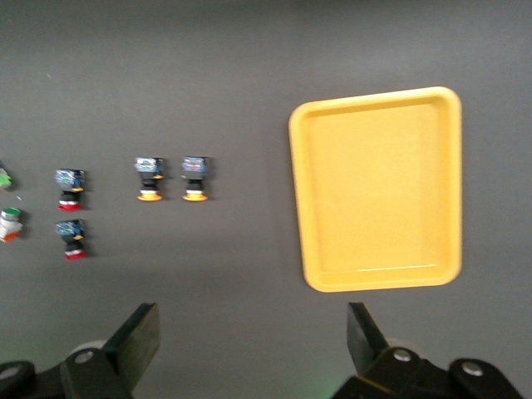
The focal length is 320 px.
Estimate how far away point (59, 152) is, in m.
0.615
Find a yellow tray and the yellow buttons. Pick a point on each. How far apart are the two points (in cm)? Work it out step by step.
Yellow tray: at (377, 187), depth ≈ 55.6 cm
Yellow buttons: at (149, 179), depth ≈ 57.8 cm
Difference across the image ≈ 40.4 cm
Depth difference = 57.8 - 55.6 = 2.2 cm
Total distance = sqrt(difference across the image^2 + depth difference^2) = sqrt(40.4^2 + 2.2^2) = 40.5 cm
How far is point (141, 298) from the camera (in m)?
0.664
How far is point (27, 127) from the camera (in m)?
0.611
